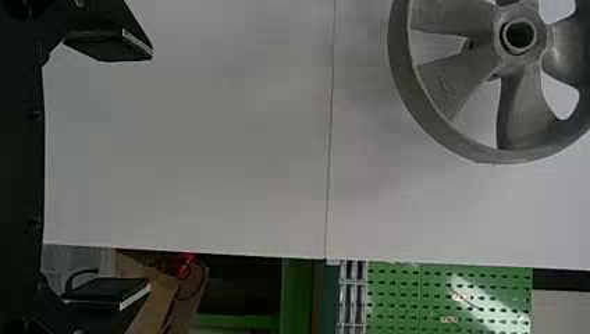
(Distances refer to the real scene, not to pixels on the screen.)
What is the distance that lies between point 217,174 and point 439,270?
1.23 metres

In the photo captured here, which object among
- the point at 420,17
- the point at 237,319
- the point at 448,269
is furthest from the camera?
the point at 448,269

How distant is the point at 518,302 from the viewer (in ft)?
4.34

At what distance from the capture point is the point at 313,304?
1.700 ft

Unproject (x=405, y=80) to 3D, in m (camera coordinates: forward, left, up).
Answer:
(0.329, -0.120, 0.099)

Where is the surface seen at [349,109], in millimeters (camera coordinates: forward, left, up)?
(448, -80, 90)

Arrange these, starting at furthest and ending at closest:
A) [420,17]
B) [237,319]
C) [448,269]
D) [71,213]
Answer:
[448,269] > [237,319] > [71,213] > [420,17]

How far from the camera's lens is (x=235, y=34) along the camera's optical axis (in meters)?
0.45

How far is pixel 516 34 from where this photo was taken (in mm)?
346

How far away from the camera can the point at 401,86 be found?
13.38 inches

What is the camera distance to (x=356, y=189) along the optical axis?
446 millimetres

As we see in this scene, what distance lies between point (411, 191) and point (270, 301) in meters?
1.05

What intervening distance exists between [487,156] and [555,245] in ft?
0.79

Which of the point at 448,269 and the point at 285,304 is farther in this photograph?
the point at 448,269

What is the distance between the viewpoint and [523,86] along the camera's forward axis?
1.142 feet

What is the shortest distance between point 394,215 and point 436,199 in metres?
0.07

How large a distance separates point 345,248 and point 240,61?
31.9 centimetres

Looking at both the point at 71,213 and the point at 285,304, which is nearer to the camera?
the point at 71,213

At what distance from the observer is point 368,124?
17.61 inches

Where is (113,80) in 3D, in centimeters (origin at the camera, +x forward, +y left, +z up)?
(44.7, 27.5, 13.5)

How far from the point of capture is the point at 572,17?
38.0 centimetres

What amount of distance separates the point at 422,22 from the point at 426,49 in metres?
0.10
